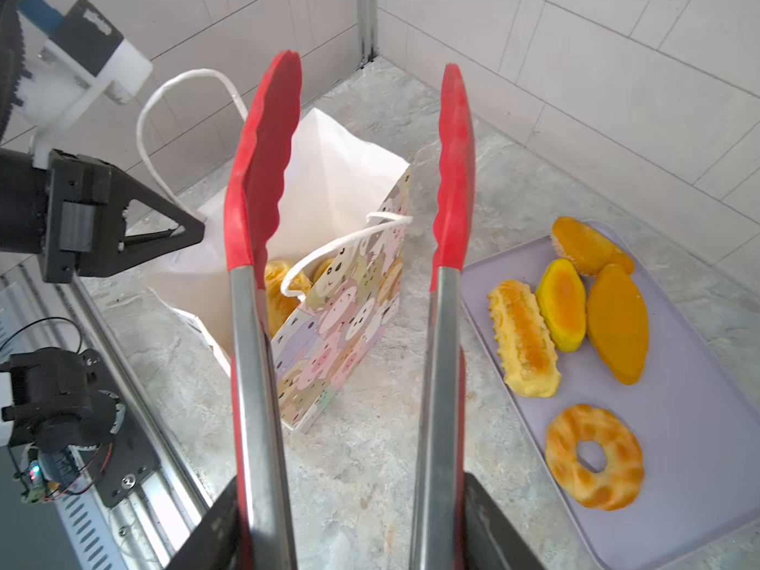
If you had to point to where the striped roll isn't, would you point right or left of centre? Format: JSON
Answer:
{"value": "left"}
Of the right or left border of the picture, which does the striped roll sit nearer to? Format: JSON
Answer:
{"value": "right"}
